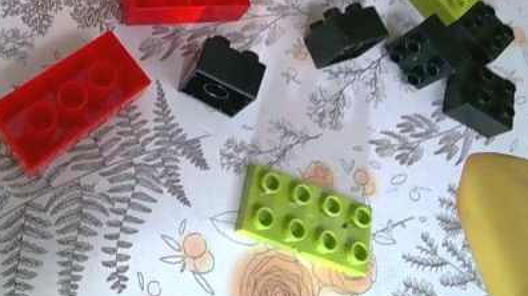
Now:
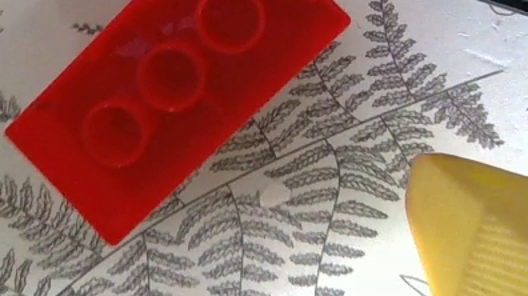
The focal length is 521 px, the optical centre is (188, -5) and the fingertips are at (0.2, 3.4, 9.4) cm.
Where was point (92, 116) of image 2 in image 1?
[32, 107]
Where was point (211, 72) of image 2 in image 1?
[90, 97]
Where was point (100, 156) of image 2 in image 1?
[32, 126]
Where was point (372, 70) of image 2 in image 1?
[155, 127]
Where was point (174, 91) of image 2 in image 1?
[73, 102]
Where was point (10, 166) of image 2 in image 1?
out of view
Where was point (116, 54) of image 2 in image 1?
[48, 82]
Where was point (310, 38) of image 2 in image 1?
[134, 87]
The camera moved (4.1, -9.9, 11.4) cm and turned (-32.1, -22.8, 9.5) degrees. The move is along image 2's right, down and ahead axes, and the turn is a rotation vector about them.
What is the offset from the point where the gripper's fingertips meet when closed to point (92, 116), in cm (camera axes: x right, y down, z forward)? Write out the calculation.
Same point in image 1: (32, 107)
Lens distortion: small
With the camera's turn undone = (32, 107) rotated by (32.1, 22.8, -9.5) degrees = (242, -189)
Disparity in y = -189 - 116 = -305 px
Pixels from centre = -189 - (-5) = -184 px
Depth = (focal length · move down - pixels from centre · move ahead) / disparity = (521 · (-9.9) - (-184) · 11.4) / (-305) = (-5157.9 - (-2097.6)) / (-305) = -3060.3 / (-305) = 10.0 cm
Right of the camera = (x - centre x) · depth / focal length = (92 - 188) · 10.0 / 521 = -1.8 cm
Down from the camera = (y - centre y) · depth / focal length = (116 - (-5)) · 10.0 / 521 = 2.3 cm
Offset = (right, down, depth) - fingertips = (-1.8, 2.3, 10.0) - (0.2, 3.4, 9.4) = (-2.0, -1.1, 0.6) cm
Between the fingers? maybe
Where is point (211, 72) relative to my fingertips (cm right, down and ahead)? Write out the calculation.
Same point in image 1: (90, 97)
Lens distortion: small
With the camera's turn undone = (90, 97) rotated by (32.1, 22.8, -9.5) degrees = (298, -211)
Disparity in y = -211 - 72 = -283 px
Pixels from centre = -211 - (-5) = -206 px
Depth = (focal length · move down - pixels from centre · move ahead) / disparity = (521 · (-9.9) - (-206) · 11.4) / (-283) = (-5157.9 - (-2348.4)) / (-283) = -2809.5 / (-283) = 9.9 cm
Right of the camera = (x - centre x) · depth / focal length = (211 - 188) · 9.9 / 521 = 0.4 cm
Down from the camera = (y - centre y) · depth / focal length = (72 - (-5)) · 9.9 / 521 = 1.5 cm
Offset = (right, down, depth) - fingertips = (0.4, 1.5, 9.9) - (0.2, 3.4, 9.4) = (0.2, -1.9, 0.5) cm
Between the fingers? maybe
